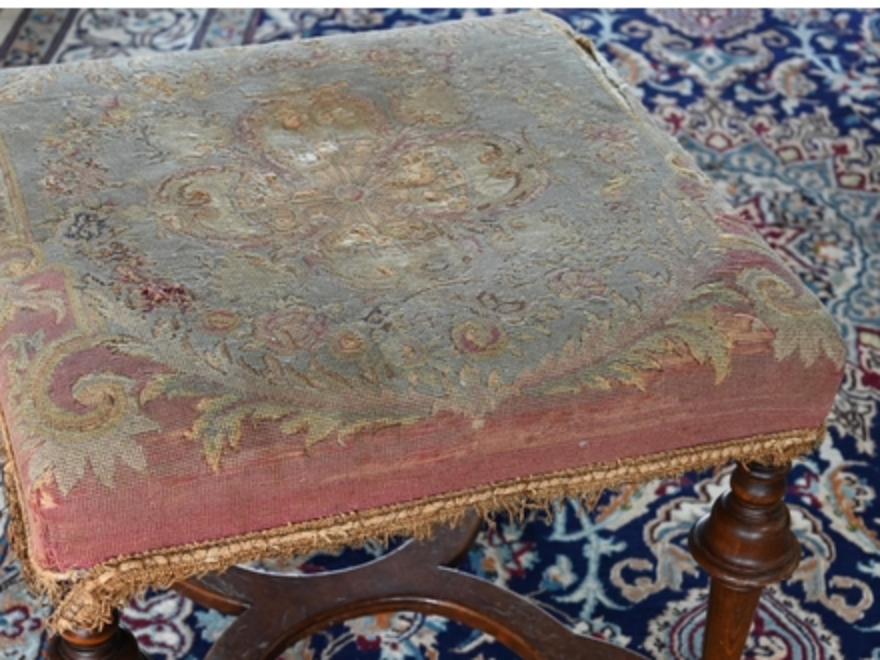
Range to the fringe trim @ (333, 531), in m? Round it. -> About 1.21 m.
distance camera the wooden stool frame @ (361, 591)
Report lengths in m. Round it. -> The depth is 1.53 m.
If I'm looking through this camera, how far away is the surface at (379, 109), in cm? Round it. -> Somewhere near 141 cm.
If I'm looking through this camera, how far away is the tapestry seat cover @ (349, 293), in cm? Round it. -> About 124 cm from the camera.
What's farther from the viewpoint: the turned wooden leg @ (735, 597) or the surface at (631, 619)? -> The surface at (631, 619) is further.
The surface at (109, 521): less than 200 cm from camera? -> yep
